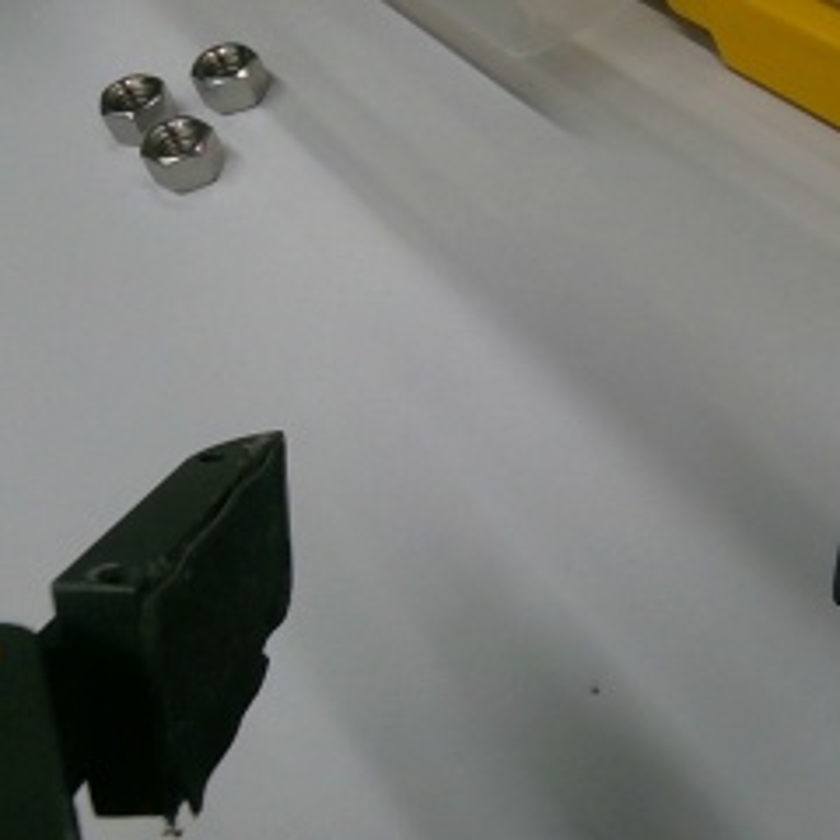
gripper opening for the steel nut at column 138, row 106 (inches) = 0.9
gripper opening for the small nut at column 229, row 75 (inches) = 0.9
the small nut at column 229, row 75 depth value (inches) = 9.7
